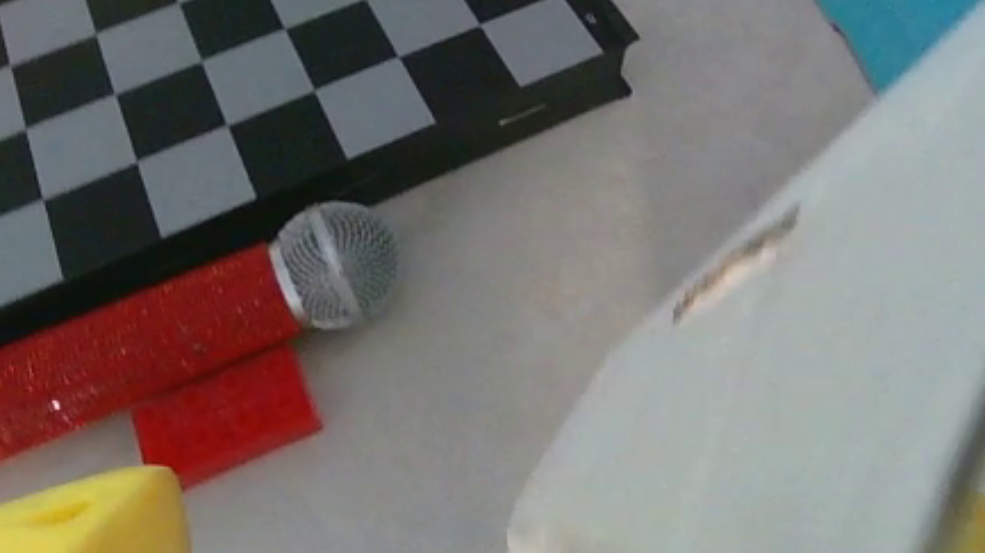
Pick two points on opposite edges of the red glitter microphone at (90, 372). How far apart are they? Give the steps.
True span ≈ 3.8 cm
Edges: (68, 322), (110, 416)
Span in pixels = √((110 - 68)² + (416 - 322)²) = 103 px
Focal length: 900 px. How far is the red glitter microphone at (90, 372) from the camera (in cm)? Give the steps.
Distance = focal length · true span / span in pixels = 900 · 3.8 / 103 = 33.2 cm
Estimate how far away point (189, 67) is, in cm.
39.6
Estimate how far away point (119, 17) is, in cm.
41.4
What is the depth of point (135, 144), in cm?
37.4
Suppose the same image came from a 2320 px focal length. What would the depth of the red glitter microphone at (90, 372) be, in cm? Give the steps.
Distance = focal length · true span / span in pixels = 2320 · 3.8 / 103 = 85.6 cm
